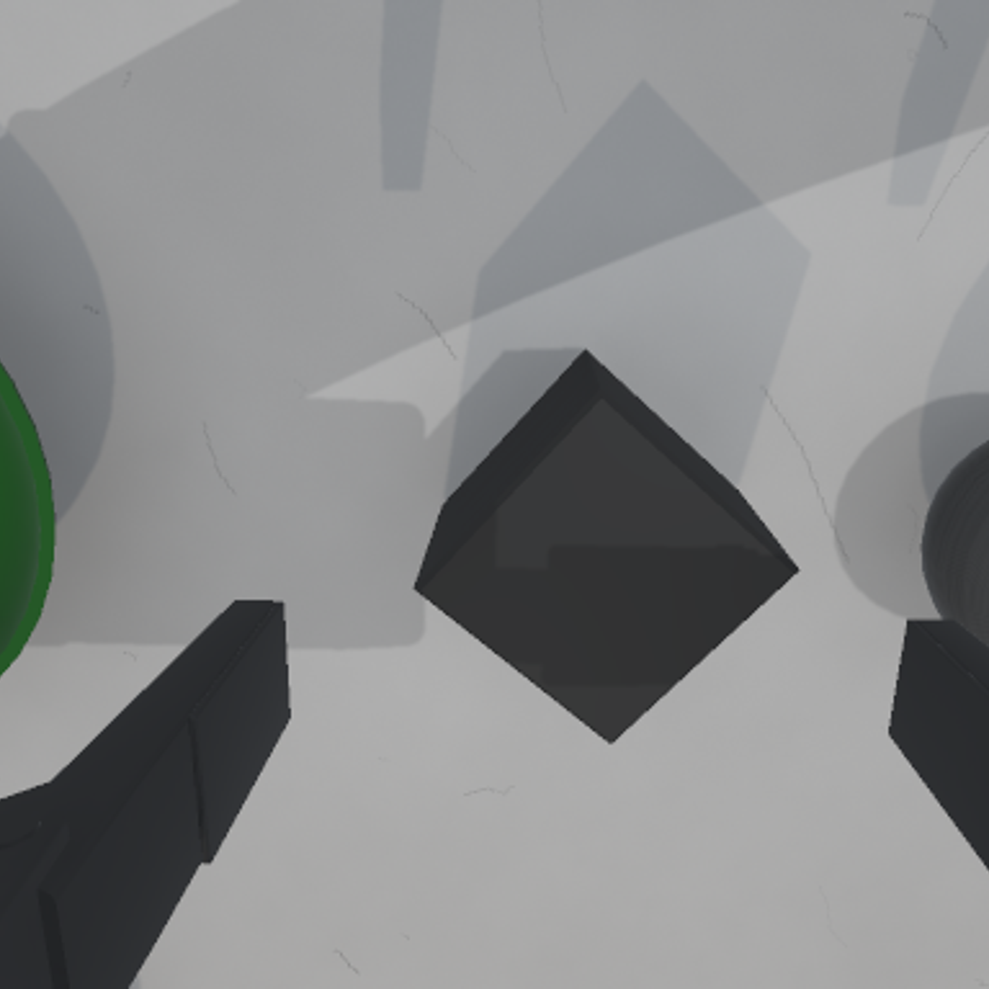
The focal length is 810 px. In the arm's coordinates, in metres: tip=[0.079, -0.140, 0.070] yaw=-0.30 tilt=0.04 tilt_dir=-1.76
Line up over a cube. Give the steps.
Cube: pixel (598, 552)
Where the gripper would land: (585, 604)
Gap right in the image ≈ 0.002 m
Gap up in the image ≈ 0.011 m
Image right, in the arm's axes = (cos(yaw), sin(yaw)) = (cos(-0.30), sin(-0.30)) = (0.955, -0.296)
Image up, in the arm's axes = (-sin(yaw), cos(yaw)) = (0.296, 0.955)
Move = gap right * image right + gap up * image up = 0.002 * (0.955, -0.296) + 0.011 * (0.296, 0.955) = (0.005, 0.010) m
New position = tip + move = (0.079, -0.140) + (0.005, 0.010) = (0.084, -0.130) m
Length of the move = sqrt(0.005^2 + 0.010^2) = 0.011 m
Lined up before the move (within 0.02 m)? 0.011 < 0.02, so yes
